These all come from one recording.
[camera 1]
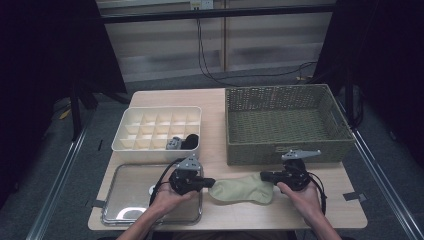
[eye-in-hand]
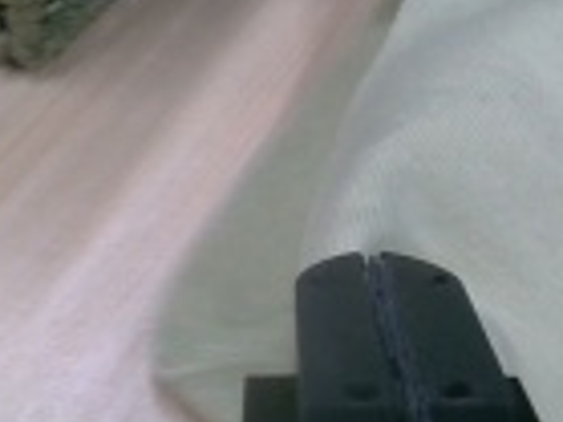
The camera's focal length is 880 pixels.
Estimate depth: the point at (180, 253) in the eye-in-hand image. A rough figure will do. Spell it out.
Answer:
one hundred sixty-three millimetres
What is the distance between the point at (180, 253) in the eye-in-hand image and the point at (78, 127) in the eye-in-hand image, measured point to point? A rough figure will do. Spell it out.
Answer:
thirty-five millimetres
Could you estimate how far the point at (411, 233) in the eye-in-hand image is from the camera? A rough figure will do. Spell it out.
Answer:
one hundred twenty-seven millimetres
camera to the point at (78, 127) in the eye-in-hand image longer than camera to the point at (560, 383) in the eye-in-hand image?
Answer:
yes
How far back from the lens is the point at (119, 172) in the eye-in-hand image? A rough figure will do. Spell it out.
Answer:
one hundred seventy-two millimetres
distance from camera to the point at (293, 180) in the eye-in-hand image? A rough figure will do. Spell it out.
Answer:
one hundred seventy-two millimetres
